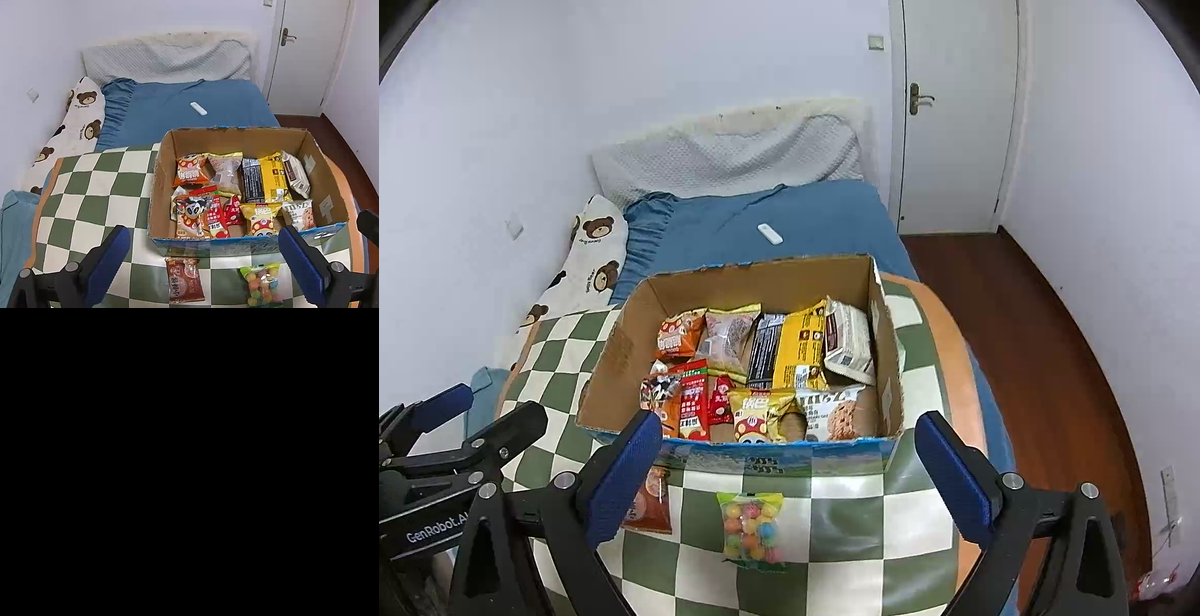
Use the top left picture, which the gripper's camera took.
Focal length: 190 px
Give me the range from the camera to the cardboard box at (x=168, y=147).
Approximately 43.9 centimeters.
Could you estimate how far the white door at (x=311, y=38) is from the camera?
The depth is 156.0 centimeters.
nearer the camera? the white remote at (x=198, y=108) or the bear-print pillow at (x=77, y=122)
That's the bear-print pillow.
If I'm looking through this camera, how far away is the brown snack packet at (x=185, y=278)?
About 30.3 centimeters from the camera.
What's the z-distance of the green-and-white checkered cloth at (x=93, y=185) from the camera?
About 45.4 centimeters from the camera.
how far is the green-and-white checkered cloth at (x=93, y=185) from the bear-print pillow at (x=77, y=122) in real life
That's roughly 90.2 centimeters.
